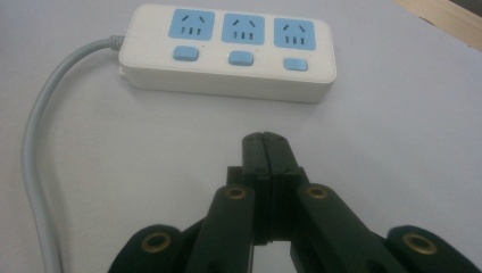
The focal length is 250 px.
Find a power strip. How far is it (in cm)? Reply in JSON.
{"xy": [196, 50], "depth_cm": 18.6}
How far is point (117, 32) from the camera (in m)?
0.233
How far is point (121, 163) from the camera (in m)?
0.178
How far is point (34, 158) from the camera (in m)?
0.169
